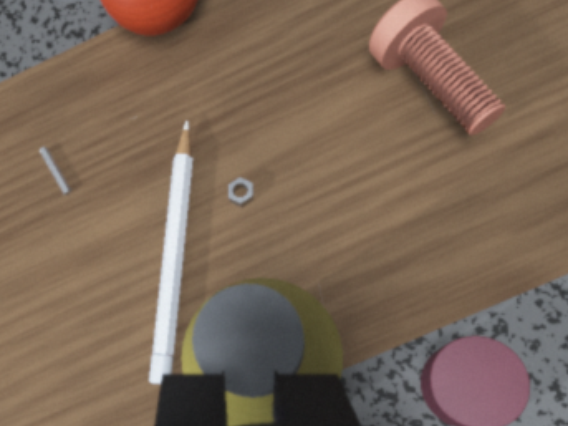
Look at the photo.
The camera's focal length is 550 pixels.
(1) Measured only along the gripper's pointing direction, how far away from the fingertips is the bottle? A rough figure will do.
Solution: About 0.02 meters
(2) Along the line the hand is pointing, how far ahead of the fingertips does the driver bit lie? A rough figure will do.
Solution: About 0.21 meters
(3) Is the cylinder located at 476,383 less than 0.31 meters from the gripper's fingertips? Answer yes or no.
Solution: Yes
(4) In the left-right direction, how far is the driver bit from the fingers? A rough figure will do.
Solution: Left: 0.10 meters
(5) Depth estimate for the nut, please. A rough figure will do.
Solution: About 0.29 meters
